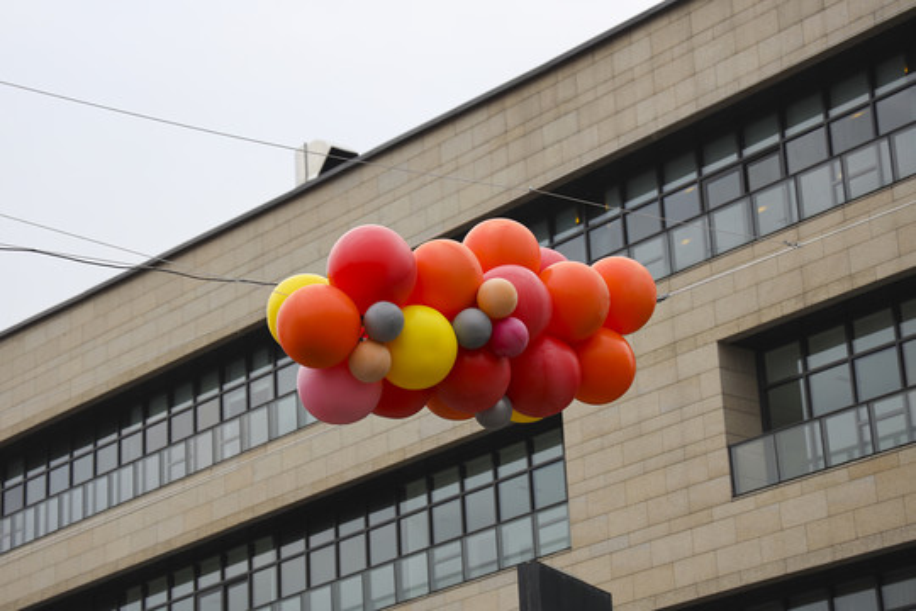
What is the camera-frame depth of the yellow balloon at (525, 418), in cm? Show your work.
Edge pixels: (512, 411), (540, 420)
True span parallel to the image plane ≈ 26.0 cm
Span in the image = √((540 - 512)² + (420 - 411)²) = 29 px
Focal length ≈ 1990 px
Depth = focal length × true span / span in the image = 1990 × 26.0 / 29 = 1784.1 cm
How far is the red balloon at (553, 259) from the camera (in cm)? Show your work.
Edge pixels: (540, 258), (567, 258)
True span parallel to the image plane ≈ 24.4 cm
Span in the image = 567 - 540 = 27 px
Depth = focal length × true span / span in the image = 1990 × 24.4 / 27 = 1798.4 cm
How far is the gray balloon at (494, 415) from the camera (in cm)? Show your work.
Edge pixels: (477, 422), (510, 402)
True span parallel to the image plane ≈ 33.2 cm
Span in the image = √((510 - 477)² + (422 - 402)²) = 39 px
Depth = focal length × true span / span in the image = 1990 × 33.2 / 39 = 1694.1 cm
